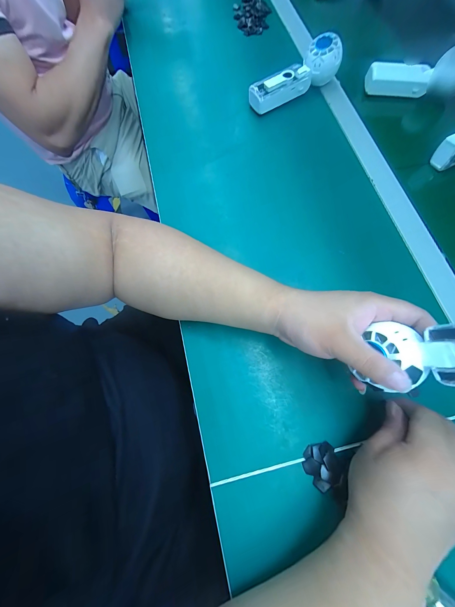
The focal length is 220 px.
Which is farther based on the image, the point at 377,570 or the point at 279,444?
the point at 279,444

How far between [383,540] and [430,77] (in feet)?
2.23

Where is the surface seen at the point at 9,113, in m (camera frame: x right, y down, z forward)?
(-0.404, -0.353, 0.414)

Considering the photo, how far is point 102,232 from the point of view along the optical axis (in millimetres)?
249

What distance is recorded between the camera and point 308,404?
272mm

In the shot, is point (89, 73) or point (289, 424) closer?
point (289, 424)

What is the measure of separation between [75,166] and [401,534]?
3.103 ft

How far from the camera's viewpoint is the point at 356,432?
0.26 m

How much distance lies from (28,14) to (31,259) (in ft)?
1.96

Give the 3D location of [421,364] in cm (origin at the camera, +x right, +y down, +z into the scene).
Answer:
(15.6, 4.9, 18.0)

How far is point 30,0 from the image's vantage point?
416 millimetres

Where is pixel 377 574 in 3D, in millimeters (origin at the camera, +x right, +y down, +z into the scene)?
(114, 207, 170)

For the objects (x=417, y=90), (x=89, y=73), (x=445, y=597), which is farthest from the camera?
(x=89, y=73)

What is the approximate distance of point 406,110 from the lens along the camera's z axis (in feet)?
1.45

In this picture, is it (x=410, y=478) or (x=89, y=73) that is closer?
(x=410, y=478)

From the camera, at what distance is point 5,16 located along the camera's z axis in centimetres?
38.7

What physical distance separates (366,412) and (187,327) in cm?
23.9

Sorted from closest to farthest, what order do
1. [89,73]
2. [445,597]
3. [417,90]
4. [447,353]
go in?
[447,353] → [445,597] → [417,90] → [89,73]

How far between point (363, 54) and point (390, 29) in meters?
0.07

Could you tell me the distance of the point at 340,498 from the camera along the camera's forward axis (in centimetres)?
24.0

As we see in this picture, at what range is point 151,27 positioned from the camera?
0.51 m

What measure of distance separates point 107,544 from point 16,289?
0.24 metres

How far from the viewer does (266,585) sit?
0.695 feet
